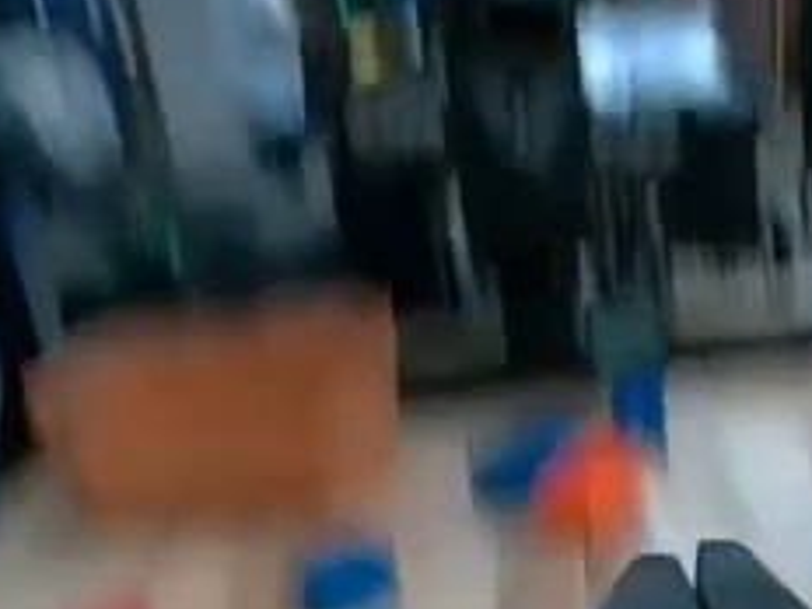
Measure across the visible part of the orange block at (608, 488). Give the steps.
True size: about 5.6 cm
Endpoints: (540, 488), (645, 488)
Apparent size = 645 - 540 = 105 px
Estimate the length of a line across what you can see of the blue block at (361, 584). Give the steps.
True size: about 4.5 cm
Endpoints: (299, 584), (397, 584)
Apparent size = 397 - 299 = 98 px
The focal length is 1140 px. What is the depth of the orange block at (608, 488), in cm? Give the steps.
Distance = focal length * true size / apparent size = 1140 * 5.6 / 105 = 60.8 cm
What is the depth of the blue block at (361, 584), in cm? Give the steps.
Distance = focal length * true size / apparent size = 1140 * 4.5 / 98 = 52.3 cm
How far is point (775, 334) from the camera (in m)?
0.79
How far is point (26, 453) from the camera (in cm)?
77.5
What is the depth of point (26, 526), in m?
0.68
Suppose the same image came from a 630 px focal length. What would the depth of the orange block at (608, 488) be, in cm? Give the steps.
Distance = focal length * true size / apparent size = 630 * 5.6 / 105 = 33.6 cm
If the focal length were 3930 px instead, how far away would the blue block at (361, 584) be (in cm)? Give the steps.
Distance = focal length * true size / apparent size = 3930 * 4.5 / 98 = 180.5 cm
